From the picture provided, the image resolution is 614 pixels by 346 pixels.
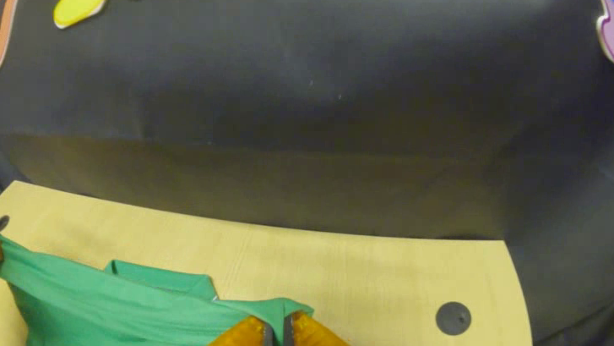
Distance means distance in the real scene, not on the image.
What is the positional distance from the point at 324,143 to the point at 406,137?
2.95 inches

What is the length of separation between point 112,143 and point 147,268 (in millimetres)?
191

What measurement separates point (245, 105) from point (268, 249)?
22.5 centimetres

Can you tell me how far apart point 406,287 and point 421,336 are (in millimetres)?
80

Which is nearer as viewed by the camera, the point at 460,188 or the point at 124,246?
the point at 460,188

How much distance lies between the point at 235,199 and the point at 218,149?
9.7cm

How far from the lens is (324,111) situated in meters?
0.219

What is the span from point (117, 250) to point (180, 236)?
0.104m

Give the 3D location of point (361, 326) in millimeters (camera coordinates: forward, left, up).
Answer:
(259, -66, -195)

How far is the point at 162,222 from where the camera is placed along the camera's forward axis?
37.2 cm

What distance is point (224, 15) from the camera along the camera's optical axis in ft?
0.562

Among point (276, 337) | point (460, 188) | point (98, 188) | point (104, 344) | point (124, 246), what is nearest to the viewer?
point (276, 337)

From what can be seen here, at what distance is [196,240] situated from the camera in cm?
35.1

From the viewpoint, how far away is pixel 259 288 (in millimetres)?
298

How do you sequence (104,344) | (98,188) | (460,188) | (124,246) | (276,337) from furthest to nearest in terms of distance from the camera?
(98,188), (124,246), (460,188), (104,344), (276,337)

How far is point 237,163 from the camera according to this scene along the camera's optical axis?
0.280 m

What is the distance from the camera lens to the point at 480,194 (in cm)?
27.7

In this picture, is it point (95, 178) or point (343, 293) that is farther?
point (95, 178)

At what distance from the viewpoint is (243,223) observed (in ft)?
1.272

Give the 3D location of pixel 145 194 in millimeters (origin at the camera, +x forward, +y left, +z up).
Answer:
(353, 240, -32)

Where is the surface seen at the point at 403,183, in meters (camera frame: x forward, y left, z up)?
(0.280, -0.104, -0.012)

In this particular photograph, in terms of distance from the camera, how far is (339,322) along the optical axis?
10.37 inches

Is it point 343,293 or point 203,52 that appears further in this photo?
point 343,293
